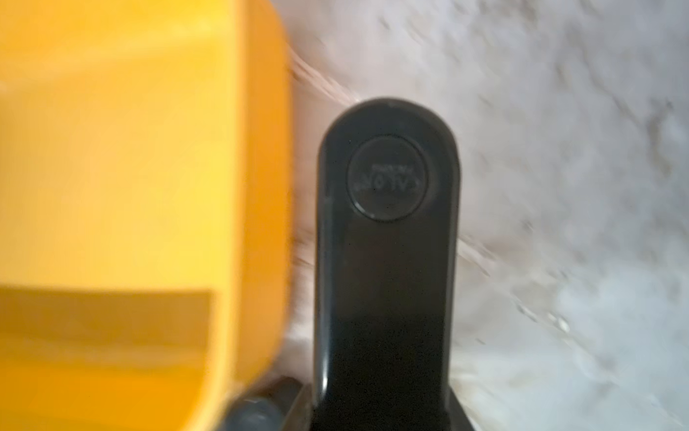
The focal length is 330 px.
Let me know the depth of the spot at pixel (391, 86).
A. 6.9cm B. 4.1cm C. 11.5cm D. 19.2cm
D
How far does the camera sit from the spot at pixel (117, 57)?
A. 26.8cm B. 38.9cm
A
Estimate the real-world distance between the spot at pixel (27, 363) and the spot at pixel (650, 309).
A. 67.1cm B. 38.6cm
B
